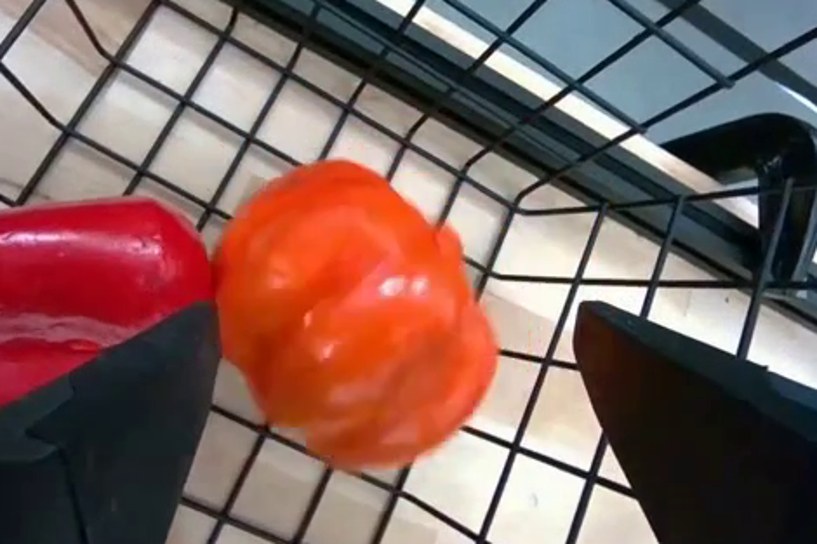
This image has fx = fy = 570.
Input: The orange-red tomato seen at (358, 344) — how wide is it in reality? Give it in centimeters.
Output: about 6 centimeters
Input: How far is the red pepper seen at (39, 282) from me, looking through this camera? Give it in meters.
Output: about 0.12 meters
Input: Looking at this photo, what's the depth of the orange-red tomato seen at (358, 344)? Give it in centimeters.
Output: about 13 centimeters
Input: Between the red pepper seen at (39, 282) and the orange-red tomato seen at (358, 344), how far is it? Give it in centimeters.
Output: about 7 centimeters
